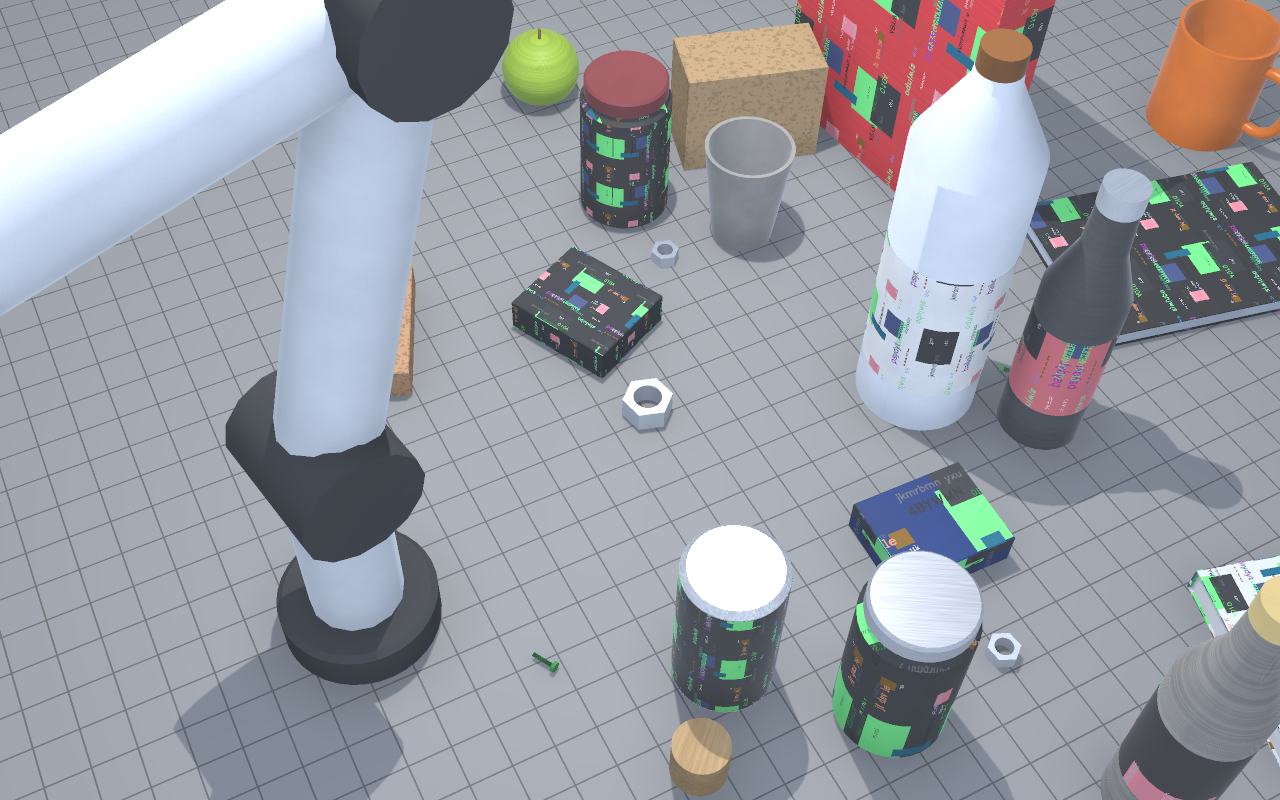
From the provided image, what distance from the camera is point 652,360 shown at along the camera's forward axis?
43.08 inches

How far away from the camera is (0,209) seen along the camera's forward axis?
56.4 cm

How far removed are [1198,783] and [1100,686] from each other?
135 mm

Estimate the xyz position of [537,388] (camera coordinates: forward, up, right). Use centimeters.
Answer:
(107.5, 0.8, -7.6)

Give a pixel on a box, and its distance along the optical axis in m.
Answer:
[933, 521], 0.978 m

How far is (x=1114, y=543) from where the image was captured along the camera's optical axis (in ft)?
3.289

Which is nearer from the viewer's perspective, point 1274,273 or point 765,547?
point 765,547

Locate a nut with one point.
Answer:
(1004, 642)

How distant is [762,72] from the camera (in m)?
1.160

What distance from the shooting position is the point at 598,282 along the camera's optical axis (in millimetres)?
1104

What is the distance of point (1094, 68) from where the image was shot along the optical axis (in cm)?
132.0

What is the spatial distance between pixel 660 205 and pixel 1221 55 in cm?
47.0

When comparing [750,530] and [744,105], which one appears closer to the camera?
[750,530]

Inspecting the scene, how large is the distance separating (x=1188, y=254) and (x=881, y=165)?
25.4 centimetres

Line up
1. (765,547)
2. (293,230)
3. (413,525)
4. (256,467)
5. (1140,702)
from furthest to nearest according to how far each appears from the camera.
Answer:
1. (413,525)
2. (1140,702)
3. (765,547)
4. (256,467)
5. (293,230)

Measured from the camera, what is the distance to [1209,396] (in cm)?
108.5

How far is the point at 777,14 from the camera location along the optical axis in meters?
1.358

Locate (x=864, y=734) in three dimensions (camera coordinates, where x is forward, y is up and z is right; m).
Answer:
(0.884, -0.203, 0.136)

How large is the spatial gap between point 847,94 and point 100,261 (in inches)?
24.22
